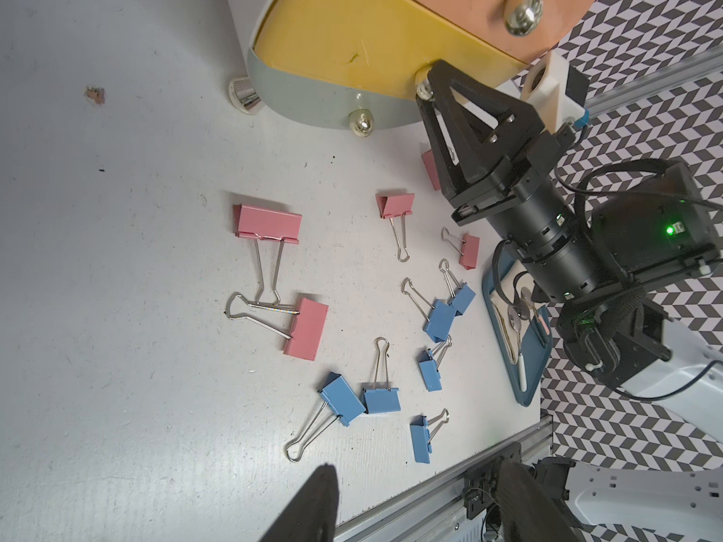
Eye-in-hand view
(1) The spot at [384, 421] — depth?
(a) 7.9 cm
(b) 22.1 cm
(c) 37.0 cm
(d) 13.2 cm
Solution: c
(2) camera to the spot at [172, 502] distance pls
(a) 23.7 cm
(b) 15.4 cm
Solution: a
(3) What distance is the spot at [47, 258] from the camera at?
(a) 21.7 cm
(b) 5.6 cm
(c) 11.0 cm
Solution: a
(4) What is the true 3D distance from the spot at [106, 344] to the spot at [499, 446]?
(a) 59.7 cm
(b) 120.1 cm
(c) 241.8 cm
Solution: a
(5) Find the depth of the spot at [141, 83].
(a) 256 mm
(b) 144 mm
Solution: a
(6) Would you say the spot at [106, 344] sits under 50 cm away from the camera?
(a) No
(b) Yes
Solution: b
